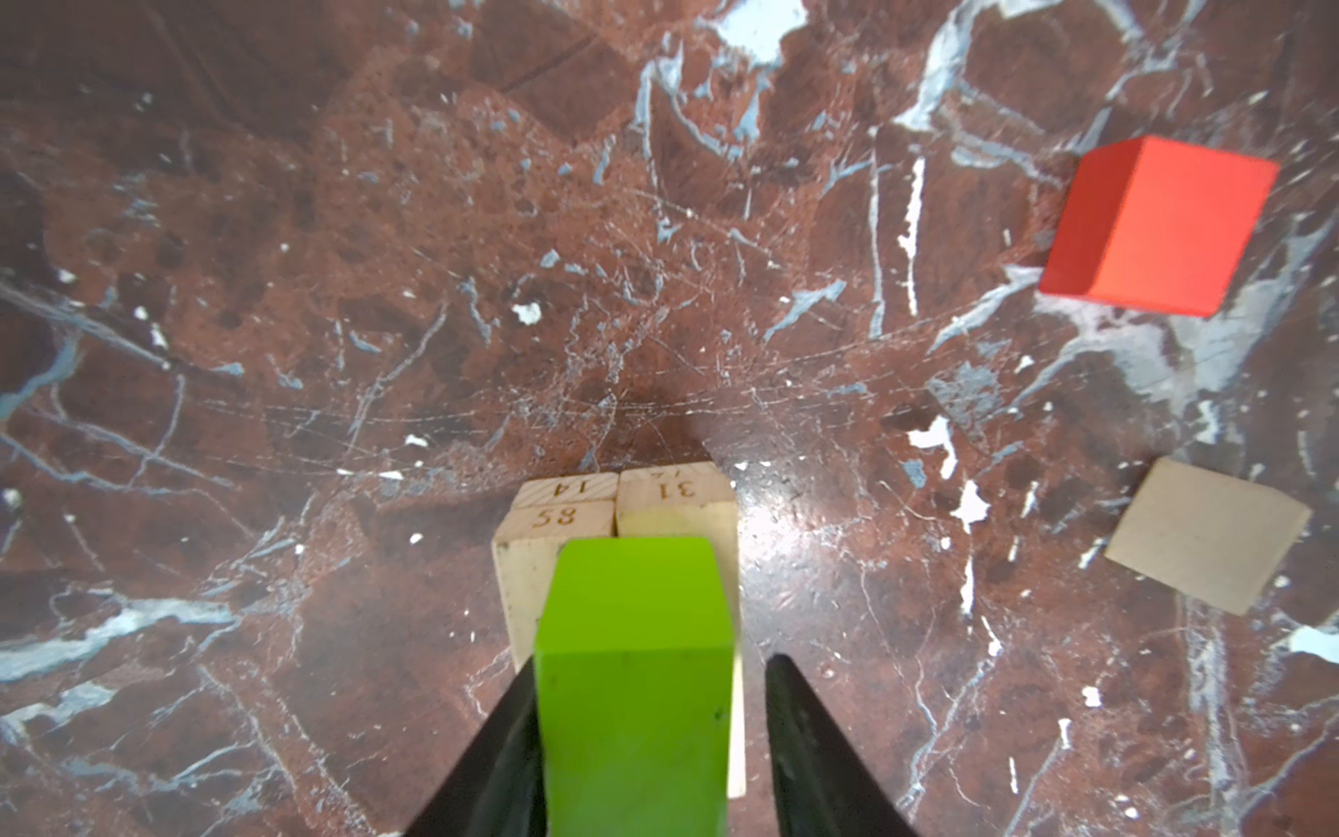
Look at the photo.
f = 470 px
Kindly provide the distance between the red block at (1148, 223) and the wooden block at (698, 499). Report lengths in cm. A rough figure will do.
11

